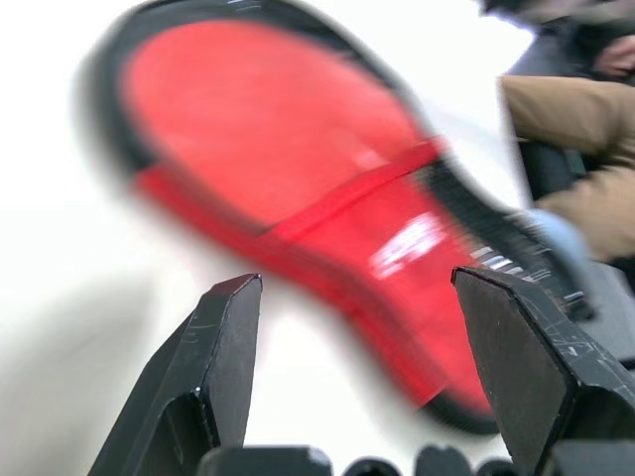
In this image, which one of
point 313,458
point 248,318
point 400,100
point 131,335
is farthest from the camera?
point 400,100

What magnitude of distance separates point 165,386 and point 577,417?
65mm

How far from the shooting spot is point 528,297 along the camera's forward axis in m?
0.077

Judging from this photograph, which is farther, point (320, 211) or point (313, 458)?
point (320, 211)

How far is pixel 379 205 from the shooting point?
0.627ft

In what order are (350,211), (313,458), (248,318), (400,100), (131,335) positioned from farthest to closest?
(400,100) > (350,211) > (131,335) > (248,318) > (313,458)

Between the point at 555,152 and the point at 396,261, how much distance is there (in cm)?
83.8

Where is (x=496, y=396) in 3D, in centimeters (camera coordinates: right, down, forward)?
(3.8, 3.3, 8.2)

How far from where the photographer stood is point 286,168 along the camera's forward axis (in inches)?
7.03

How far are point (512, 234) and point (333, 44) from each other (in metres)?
0.168

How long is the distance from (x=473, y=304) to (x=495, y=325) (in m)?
0.012

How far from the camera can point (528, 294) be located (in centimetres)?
7.9

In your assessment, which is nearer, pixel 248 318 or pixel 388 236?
pixel 248 318

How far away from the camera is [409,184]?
211mm

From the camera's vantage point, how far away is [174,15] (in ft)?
0.661

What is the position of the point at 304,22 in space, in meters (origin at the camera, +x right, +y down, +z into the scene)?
(-0.010, -0.145, 0.258)

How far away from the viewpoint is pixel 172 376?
0.062 metres

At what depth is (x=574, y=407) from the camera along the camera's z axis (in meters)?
0.060

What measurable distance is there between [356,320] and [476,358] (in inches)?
3.01

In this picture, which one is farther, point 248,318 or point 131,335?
point 131,335

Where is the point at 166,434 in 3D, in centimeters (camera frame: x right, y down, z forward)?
(-2.2, 2.9, 5.7)

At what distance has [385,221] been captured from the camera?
0.616 feet

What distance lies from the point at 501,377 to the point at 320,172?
127mm
